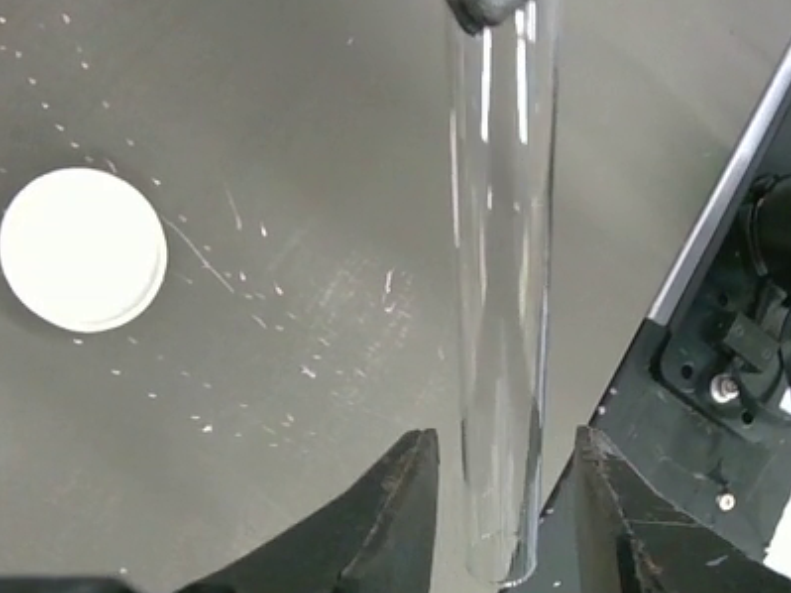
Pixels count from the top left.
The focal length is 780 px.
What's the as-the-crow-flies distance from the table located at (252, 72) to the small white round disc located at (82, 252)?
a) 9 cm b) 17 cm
a)
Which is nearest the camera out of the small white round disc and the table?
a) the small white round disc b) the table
a)
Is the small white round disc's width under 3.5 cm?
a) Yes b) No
b)
